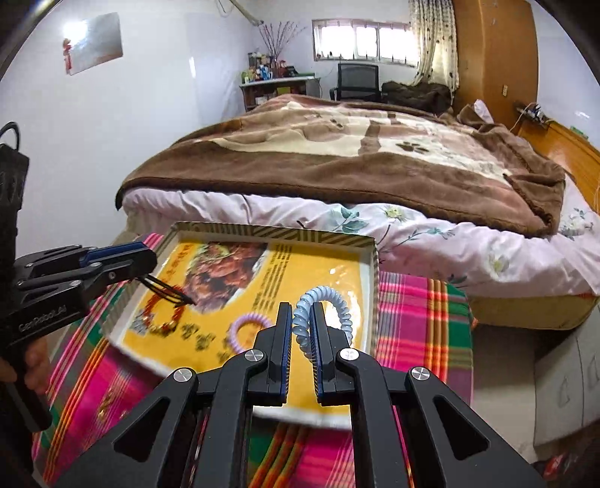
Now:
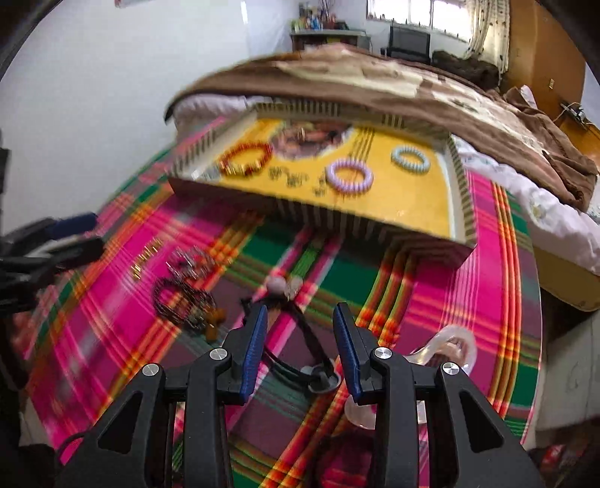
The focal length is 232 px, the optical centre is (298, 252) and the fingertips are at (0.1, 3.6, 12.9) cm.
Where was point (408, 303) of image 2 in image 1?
[298, 463]
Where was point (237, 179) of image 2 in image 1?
[157, 336]
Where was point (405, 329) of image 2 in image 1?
[294, 484]
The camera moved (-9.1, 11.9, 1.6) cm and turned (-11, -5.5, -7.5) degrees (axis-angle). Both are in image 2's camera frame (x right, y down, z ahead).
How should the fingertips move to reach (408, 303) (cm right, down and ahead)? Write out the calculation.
In image 1: (298, 463)
Lens distortion: too large to triangulate
Estimated depth ≈ 15.8 cm
Right of the camera ≈ 8.4 cm
Down from the camera ≈ 3.9 cm
Offset = (right, down, depth) − fingertips = (8.4, 3.9, 15.8) − (0.1, 3.6, 12.9) = (8.3, 0.3, 2.9) cm
Is that point where the fingertips would close? no
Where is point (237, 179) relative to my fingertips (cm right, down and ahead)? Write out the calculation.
In image 1: (157, 336)
Lens distortion: too large to triangulate
Estimated depth ≈ 25.3 cm
Right of the camera ≈ -7.0 cm
Down from the camera ≈ -8.5 cm
Offset = (right, down, depth) − fingertips = (-7.0, -8.5, 25.3) − (0.1, 3.6, 12.9) = (-7.1, -12.1, 12.4) cm
Is that point where the fingertips would close? no
